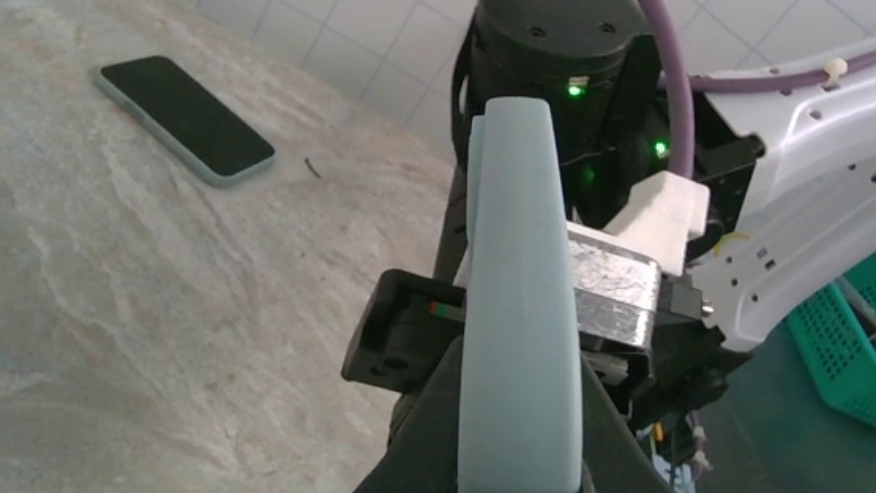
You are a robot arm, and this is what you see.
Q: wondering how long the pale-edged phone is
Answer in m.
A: Roughly 0.152 metres.
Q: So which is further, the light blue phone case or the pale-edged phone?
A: The pale-edged phone.
